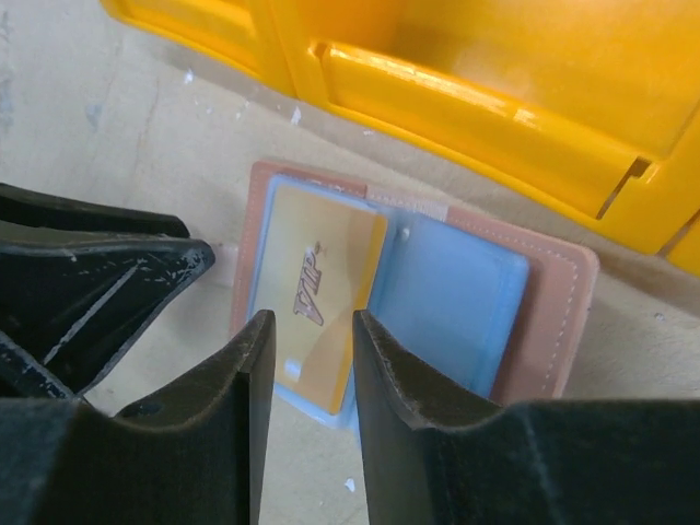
which one is more distant pixel (x=607, y=165) or pixel (x=503, y=53)
Answer in JSON.
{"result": "pixel (x=503, y=53)"}
Tell me how far into the scene pixel (x=66, y=291) sits, measured from the camera. (Unit: centimetres) Roughly is fine. Answer in JSON.
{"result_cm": 16}
What's the range from the camera to pixel (x=539, y=131), in centimetres? Roughly is fine. Answer in JSON.
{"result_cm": 12}
What is the direct line distance between pixel (x=277, y=28) and pixel (x=539, y=131), in centimetres? Roughly is fine. Answer in JSON.
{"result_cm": 8}
Of pixel (x=138, y=56) and pixel (x=329, y=95), which sits deeper in the scene? Answer in JSON.
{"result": "pixel (x=138, y=56)"}
need distance pixel (x=138, y=56) to pixel (x=503, y=53)
(Unit: centimetres) Roughly is fine. Answer in JSON.
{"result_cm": 19}
Report the depth value at pixel (x=277, y=28). (Unit: centimetres) Roughly is fine. Answer in JSON.
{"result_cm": 14}
